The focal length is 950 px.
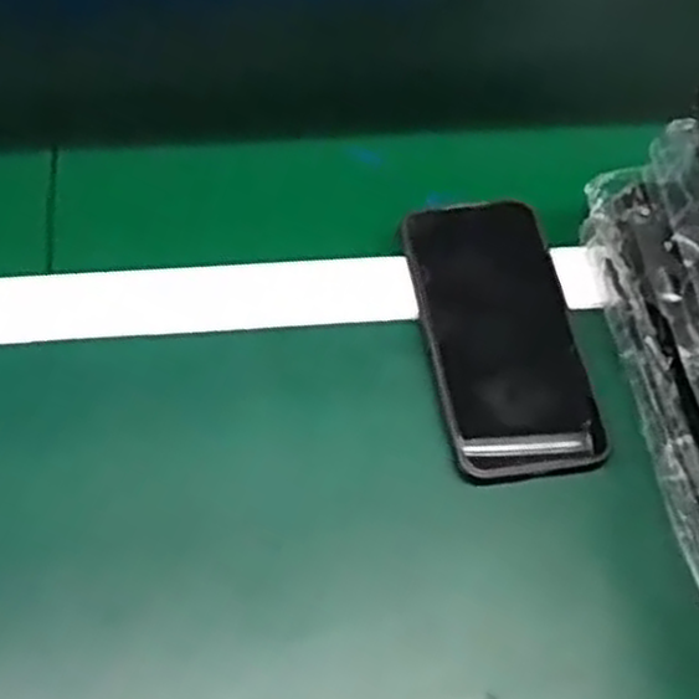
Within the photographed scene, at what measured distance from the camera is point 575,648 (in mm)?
432

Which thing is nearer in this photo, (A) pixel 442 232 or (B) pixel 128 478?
(B) pixel 128 478

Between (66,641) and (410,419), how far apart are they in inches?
7.61

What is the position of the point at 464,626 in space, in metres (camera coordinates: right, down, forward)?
(0.052, 0.125, 0.431)

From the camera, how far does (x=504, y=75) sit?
1.265 metres

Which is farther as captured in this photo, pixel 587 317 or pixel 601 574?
pixel 587 317

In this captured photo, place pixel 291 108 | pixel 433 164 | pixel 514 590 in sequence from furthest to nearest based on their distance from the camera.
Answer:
pixel 291 108, pixel 433 164, pixel 514 590

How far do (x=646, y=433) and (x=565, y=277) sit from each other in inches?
4.14

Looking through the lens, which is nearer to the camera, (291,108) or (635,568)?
(635,568)

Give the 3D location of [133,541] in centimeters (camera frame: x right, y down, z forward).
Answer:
(-10.1, 9.0, 43.9)

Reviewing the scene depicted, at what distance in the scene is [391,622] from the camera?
16.93 inches

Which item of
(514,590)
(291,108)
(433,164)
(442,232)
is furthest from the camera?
(291,108)

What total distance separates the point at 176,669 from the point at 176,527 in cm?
6.5

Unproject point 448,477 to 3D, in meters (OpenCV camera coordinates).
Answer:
(0.048, 0.062, 0.464)

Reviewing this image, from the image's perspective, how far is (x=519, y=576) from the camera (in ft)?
1.455

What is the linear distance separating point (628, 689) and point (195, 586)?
7.85 inches

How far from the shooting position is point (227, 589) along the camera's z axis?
433 mm

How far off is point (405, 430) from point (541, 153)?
217 millimetres

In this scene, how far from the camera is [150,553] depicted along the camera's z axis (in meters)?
0.438

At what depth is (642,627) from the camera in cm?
43.9

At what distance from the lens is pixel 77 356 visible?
0.488m

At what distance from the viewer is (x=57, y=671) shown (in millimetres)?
414

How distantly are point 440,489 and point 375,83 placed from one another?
80.6 cm
